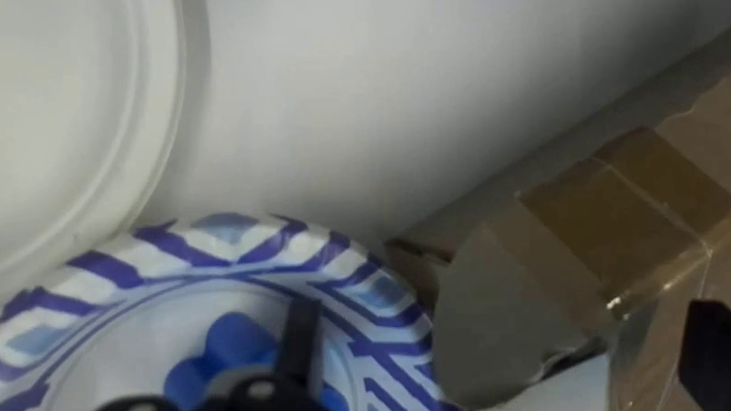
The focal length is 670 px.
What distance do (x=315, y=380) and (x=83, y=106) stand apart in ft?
0.347

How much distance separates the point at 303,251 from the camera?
0.186 meters

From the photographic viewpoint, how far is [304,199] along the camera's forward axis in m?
0.226

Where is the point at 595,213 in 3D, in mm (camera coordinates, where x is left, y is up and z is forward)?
(-61, -2, 177)

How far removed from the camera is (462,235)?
0.222 metres

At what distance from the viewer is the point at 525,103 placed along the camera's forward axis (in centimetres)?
26.1

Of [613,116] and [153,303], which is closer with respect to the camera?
[153,303]

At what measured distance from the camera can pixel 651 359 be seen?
7.06 inches

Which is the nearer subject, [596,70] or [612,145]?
[612,145]

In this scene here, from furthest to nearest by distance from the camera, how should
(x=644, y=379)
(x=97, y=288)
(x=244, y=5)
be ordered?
1. (x=244, y=5)
2. (x=644, y=379)
3. (x=97, y=288)

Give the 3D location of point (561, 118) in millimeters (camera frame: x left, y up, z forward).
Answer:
(-79, 34, 270)

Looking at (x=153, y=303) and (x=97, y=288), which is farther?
(x=153, y=303)

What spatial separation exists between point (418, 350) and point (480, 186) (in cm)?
7.8

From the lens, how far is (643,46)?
0.934 feet

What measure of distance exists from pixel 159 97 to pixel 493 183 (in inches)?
4.91

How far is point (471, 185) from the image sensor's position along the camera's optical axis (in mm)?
255

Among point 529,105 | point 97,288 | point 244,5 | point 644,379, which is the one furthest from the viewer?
point 529,105

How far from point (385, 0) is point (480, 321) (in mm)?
115

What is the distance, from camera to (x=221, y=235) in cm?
17.4

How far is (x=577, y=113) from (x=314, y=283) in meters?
0.140

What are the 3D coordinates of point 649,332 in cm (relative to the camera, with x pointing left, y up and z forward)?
(-7.4, -3.3, 17.2)

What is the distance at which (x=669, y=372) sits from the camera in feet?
0.630

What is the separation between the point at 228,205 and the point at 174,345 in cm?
4.7
